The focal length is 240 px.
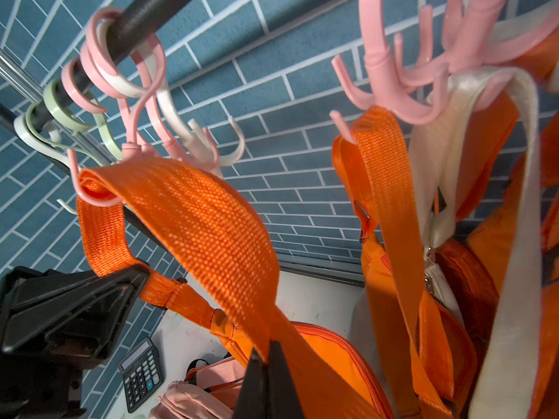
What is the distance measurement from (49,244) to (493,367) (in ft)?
2.750

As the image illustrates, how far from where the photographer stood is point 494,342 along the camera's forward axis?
0.540 ft

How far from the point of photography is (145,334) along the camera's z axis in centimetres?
76.3

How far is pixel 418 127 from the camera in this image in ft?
0.473

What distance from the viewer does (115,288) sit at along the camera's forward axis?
139mm

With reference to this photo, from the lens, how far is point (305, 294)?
2.000 ft

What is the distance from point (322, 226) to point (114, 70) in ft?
1.561

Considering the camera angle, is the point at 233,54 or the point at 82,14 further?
the point at 82,14

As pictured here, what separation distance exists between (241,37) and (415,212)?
284 mm

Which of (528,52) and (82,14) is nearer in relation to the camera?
(528,52)

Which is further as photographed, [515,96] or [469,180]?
[469,180]

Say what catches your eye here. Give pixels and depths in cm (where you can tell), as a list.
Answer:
- calculator (140, 373): 62.9 cm
- pink hook (101, 202)

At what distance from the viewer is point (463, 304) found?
36.7cm

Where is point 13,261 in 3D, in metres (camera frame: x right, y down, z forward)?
(-0.629, 0.114, 0.503)

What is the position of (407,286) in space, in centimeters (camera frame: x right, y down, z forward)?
(8.2, 4.6, 15.7)

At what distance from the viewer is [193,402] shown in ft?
1.406

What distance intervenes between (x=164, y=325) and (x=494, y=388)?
0.804 meters

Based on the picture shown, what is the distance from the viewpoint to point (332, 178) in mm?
433
